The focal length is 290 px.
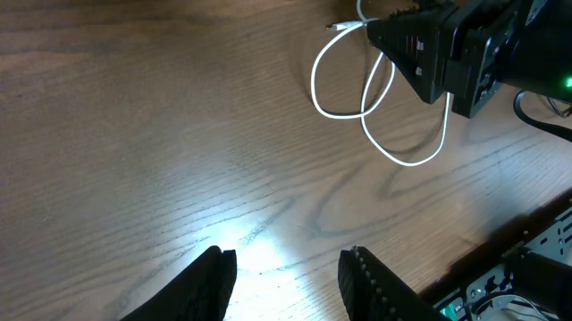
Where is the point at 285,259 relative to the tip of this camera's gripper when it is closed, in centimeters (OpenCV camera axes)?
(-0.2, 7.1, 21.1)

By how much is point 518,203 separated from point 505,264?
0.10 m

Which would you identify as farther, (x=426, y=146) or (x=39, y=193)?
(x=426, y=146)

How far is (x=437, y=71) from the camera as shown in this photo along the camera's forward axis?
0.19 metres

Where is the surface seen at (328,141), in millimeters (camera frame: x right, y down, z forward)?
(42, -21, 309)

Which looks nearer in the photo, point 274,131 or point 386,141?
point 274,131

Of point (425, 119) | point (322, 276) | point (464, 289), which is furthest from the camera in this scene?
point (464, 289)

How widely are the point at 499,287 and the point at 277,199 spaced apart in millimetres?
347

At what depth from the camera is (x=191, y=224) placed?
0.27 m

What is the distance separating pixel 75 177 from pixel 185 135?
92 millimetres

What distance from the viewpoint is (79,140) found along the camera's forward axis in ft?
0.76

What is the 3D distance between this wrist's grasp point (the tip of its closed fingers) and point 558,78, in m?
0.18

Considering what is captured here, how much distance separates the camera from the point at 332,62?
0.30 m

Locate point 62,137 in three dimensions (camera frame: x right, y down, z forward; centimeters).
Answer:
(-17.8, -1.8, 22.6)

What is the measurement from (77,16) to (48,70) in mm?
47

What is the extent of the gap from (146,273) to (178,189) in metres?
0.08

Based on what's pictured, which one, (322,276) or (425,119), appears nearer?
(322,276)

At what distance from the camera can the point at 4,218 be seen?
8.62 inches

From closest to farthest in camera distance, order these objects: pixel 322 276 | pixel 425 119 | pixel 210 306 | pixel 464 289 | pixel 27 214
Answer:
pixel 210 306, pixel 27 214, pixel 322 276, pixel 425 119, pixel 464 289

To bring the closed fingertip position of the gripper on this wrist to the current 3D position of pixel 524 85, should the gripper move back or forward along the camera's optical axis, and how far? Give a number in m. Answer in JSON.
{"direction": "forward", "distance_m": 0.082}

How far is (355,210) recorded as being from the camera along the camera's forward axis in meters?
0.33

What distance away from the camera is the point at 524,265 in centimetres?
38.5

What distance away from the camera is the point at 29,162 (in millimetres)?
220

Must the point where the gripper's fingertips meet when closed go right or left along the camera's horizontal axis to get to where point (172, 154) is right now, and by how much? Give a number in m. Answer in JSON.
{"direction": "left", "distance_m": 0.101}

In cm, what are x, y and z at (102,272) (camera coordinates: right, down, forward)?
(-16.0, 9.6, 24.7)

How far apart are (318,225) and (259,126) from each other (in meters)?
0.12

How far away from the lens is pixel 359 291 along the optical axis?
82 millimetres
